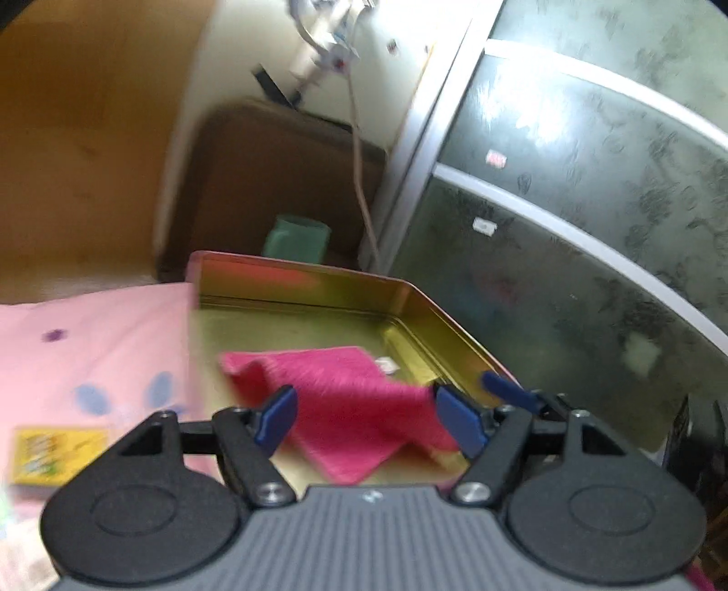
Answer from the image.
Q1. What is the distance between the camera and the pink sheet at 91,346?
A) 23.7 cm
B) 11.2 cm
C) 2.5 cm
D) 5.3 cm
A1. A) 23.7 cm

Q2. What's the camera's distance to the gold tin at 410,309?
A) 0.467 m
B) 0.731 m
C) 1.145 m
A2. A) 0.467 m

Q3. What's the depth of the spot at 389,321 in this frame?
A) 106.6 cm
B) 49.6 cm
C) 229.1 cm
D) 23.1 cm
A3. B) 49.6 cm

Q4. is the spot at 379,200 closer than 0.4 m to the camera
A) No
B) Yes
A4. A) No

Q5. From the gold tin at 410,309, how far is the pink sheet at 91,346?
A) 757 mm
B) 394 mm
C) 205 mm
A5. B) 394 mm

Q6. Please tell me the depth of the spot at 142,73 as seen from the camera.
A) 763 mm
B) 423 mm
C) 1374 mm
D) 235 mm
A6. D) 235 mm

